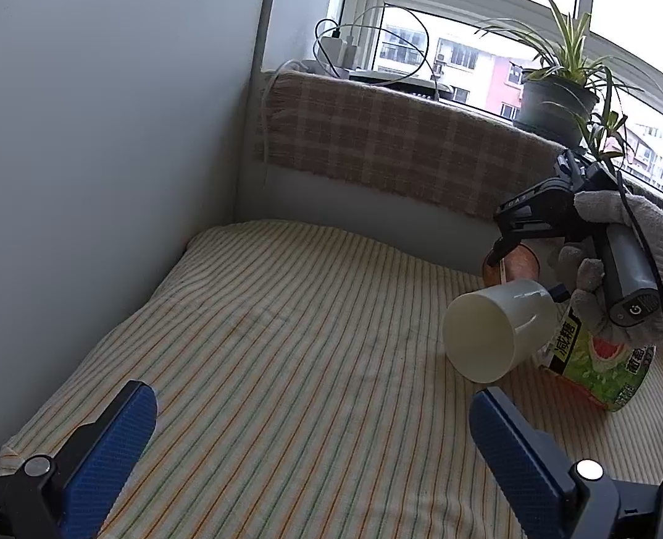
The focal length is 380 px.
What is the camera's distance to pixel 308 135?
479 millimetres

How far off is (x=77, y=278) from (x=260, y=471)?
0.652 ft

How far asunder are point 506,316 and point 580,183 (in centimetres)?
12.0

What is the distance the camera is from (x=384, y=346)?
0.297m

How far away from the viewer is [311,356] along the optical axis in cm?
26.8

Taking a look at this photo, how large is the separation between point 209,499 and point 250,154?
44.8 centimetres

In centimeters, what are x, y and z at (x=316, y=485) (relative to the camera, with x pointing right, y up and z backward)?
(-0.7, -11.4, -17.9)

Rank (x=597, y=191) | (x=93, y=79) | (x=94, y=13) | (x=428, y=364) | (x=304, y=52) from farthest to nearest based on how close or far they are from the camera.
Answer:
(x=304, y=52)
(x=428, y=364)
(x=597, y=191)
(x=93, y=79)
(x=94, y=13)

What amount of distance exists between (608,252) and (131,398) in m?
0.274

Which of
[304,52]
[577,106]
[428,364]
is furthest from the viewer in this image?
[304,52]

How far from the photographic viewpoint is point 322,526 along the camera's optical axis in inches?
6.20

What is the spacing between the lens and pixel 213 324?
0.270 m

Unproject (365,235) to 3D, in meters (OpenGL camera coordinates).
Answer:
(0.046, 0.047, -0.523)

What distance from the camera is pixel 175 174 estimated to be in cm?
35.7

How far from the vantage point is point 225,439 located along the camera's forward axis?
19.2 cm

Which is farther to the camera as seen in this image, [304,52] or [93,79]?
[304,52]

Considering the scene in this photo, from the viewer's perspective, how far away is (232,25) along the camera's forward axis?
1.193 ft

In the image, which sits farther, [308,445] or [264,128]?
[264,128]

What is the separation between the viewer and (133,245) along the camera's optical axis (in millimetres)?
315

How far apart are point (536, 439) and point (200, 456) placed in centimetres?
16.8

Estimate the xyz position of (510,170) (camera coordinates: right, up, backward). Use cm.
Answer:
(23.1, 12.8, -44.0)

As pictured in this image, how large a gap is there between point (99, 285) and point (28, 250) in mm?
92
